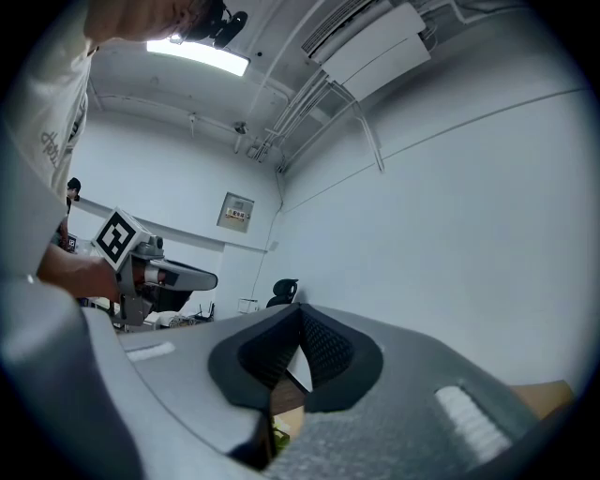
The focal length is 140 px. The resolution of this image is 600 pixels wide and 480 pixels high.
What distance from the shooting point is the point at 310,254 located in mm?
1377

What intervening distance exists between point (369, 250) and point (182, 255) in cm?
214.0

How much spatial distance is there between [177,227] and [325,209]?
1838 millimetres

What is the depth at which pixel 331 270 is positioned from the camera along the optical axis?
43.84 inches

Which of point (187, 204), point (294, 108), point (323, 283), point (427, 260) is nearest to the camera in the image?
point (427, 260)

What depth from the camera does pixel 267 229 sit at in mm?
2164

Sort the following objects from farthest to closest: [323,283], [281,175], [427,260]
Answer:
[281,175], [323,283], [427,260]

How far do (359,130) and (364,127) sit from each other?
130 millimetres

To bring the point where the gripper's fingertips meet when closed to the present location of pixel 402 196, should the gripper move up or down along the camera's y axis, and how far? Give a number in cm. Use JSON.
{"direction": "up", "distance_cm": 30.2}

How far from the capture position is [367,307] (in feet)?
2.542

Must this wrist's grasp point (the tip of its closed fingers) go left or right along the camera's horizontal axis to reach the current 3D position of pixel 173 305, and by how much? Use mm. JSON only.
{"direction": "left", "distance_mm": 206}

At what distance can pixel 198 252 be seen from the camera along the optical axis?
1.688 m

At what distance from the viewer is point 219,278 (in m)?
1.735

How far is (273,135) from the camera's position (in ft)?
5.765

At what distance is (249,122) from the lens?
1.632 metres

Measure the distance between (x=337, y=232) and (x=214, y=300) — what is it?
1.785 m

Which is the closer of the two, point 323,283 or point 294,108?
point 323,283

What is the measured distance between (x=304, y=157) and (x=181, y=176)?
181.7 cm

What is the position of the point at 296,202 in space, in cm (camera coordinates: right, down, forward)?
(-3.9, -46.8, 188.2)

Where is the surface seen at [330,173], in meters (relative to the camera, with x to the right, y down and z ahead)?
(0.326, -0.666, 1.418)

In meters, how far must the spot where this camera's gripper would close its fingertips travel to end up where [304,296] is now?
1.306

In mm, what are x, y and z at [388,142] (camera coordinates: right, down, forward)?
(706, -753, 899)

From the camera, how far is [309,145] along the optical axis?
186.3 centimetres

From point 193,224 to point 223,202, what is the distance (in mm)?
520

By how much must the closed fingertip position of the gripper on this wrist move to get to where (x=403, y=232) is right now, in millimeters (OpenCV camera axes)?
(604, -80, 605)

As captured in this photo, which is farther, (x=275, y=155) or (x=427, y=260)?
(x=275, y=155)
